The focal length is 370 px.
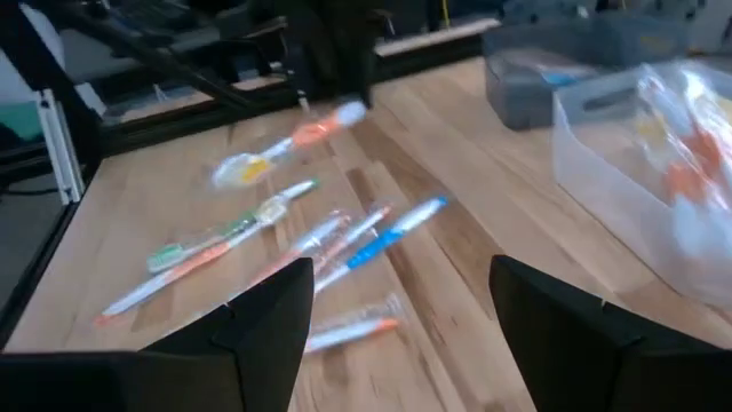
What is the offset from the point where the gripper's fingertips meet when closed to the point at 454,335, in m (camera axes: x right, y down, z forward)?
(0.044, 0.070, 0.140)

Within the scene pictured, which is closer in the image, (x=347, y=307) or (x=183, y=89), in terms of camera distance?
(x=347, y=307)

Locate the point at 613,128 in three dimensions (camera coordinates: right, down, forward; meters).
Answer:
(0.240, -0.077, 0.367)

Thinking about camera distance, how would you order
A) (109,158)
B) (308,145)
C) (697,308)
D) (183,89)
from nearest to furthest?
(697,308) → (308,145) → (109,158) → (183,89)

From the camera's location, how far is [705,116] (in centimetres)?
28.7

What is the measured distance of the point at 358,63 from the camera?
28.3 centimetres

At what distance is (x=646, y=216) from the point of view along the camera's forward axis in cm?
27.4

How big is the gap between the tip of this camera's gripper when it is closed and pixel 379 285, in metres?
0.188

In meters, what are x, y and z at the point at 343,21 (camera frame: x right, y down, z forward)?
(-0.022, -0.136, 0.272)

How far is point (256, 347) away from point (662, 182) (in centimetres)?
34.7

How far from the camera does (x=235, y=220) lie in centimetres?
38.2

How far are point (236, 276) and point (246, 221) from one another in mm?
71

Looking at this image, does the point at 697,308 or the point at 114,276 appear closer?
the point at 697,308

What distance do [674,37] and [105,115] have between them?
2.697 ft

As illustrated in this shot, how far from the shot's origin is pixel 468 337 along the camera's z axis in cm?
24.7

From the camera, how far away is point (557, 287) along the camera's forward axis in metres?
0.082

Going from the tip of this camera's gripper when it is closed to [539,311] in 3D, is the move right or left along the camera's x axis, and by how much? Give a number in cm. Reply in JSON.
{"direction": "right", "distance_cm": 2.5}

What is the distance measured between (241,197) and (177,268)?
0.357ft

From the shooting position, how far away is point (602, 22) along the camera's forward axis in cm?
52.0

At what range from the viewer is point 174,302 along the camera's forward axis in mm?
307

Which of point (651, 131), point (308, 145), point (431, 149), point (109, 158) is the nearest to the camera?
point (651, 131)

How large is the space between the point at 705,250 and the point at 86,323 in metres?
0.463

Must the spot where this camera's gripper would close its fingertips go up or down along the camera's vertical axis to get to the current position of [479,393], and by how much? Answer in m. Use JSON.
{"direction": "down", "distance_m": 0.093}

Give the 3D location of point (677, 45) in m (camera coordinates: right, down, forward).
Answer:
(0.341, -0.180, 0.410)

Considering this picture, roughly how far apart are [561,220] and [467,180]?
99 mm

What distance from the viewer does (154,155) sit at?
0.526 metres

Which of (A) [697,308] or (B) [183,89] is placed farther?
(B) [183,89]
